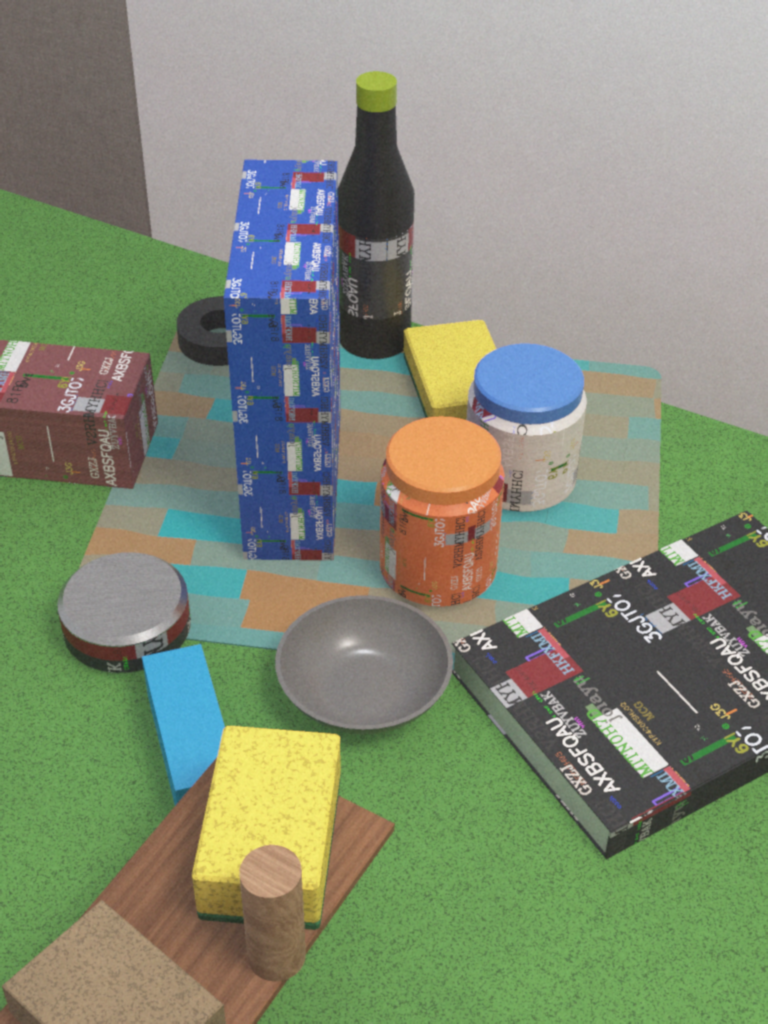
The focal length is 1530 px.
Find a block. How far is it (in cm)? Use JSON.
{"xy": [183, 714], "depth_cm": 93.0}
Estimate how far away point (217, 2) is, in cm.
151.1
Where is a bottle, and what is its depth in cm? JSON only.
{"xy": [375, 228], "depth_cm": 116.3}
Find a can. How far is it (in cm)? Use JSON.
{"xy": [123, 611], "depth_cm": 99.2}
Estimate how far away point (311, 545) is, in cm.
106.7
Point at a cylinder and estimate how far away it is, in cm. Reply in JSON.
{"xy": [273, 912], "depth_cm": 71.6}
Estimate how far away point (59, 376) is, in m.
1.12
